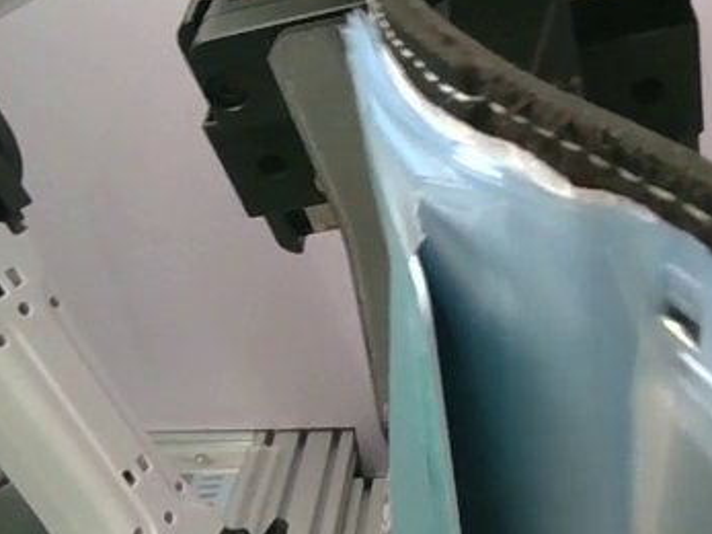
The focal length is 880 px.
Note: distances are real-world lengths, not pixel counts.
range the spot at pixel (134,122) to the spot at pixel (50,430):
0.33m
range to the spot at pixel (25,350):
0.40m
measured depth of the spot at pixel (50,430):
0.40m
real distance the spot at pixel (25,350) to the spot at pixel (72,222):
0.35m
